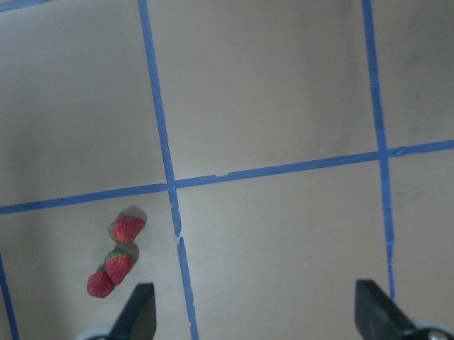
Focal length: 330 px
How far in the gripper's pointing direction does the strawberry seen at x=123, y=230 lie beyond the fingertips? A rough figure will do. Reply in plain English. I'd say 21 cm.
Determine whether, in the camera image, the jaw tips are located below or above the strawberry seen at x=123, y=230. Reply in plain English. In the camera image, the jaw tips are below the strawberry seen at x=123, y=230.
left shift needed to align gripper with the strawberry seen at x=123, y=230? Yes.
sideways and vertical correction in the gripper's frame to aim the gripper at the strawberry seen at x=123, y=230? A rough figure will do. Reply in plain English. Shift 13 cm to the left and 3 cm down.
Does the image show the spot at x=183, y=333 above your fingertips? No.
